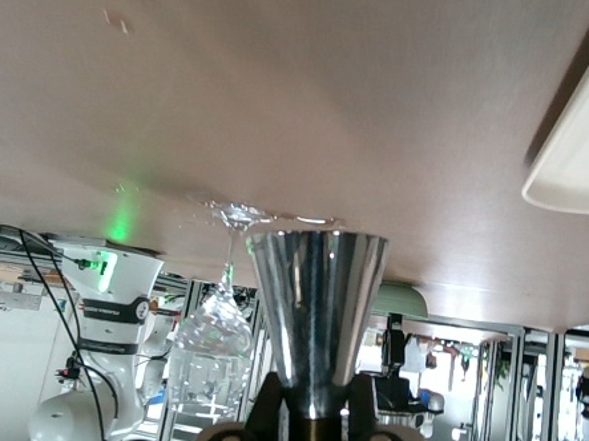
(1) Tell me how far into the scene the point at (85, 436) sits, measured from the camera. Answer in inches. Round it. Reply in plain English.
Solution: The point at (85, 436) lies at roughly 38 inches from the camera.
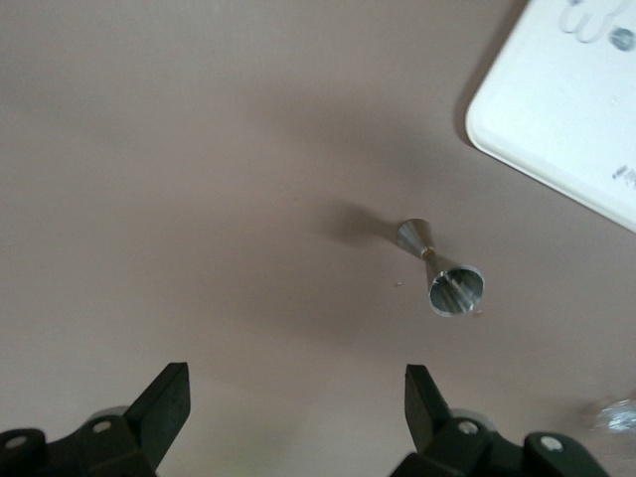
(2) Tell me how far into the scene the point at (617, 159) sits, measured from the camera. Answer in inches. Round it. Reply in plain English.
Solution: The point at (617, 159) lies at roughly 16 inches from the camera.
